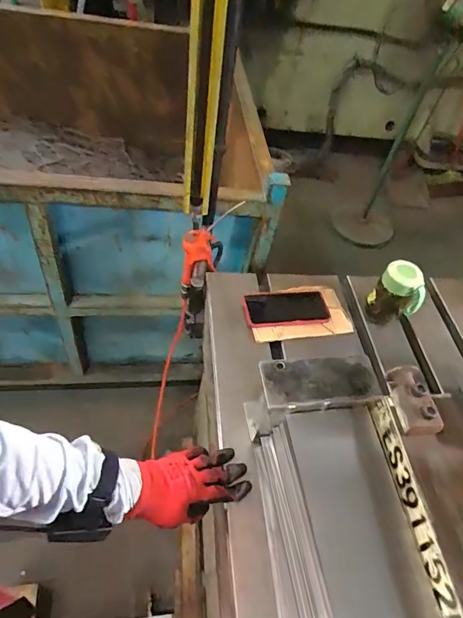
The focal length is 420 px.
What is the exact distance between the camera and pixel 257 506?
0.59 m

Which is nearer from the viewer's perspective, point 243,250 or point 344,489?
point 344,489

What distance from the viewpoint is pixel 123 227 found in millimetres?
1151

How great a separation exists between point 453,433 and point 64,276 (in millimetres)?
1063

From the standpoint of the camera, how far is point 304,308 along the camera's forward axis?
32.45 inches

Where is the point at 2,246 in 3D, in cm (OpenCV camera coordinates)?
(-60.4, -16.6, 109.8)

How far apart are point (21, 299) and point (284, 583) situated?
3.490ft

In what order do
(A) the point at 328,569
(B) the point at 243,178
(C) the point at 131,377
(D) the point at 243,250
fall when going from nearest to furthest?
(A) the point at 328,569, (D) the point at 243,250, (B) the point at 243,178, (C) the point at 131,377

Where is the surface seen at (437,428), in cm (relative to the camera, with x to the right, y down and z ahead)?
(25.9, 15.1, 52.2)

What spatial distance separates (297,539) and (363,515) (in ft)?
0.31

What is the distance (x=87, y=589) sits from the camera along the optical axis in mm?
1198

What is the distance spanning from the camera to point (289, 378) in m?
0.58

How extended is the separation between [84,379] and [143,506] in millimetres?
1259

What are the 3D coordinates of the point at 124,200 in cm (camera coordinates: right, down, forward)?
(-25.0, -25.3, 97.4)

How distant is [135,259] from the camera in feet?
4.04

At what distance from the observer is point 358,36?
2220 millimetres

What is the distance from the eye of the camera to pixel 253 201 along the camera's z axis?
1.05m

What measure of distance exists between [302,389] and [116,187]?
0.67m

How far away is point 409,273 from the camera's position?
0.78 meters

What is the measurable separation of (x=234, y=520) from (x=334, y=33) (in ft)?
8.20

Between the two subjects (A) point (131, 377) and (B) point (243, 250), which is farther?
(A) point (131, 377)

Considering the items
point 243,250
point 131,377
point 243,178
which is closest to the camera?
point 243,250

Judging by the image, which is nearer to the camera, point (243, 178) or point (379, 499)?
point (379, 499)
